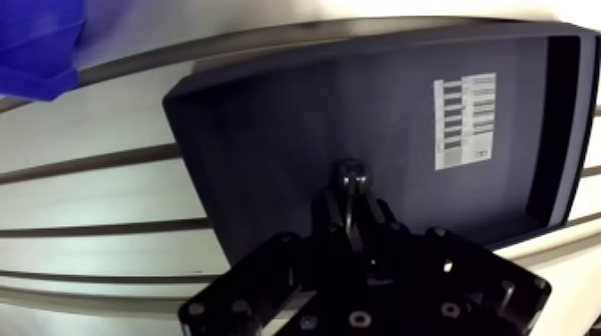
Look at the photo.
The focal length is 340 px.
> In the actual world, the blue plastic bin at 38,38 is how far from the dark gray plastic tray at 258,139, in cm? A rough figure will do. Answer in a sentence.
It's about 11 cm.
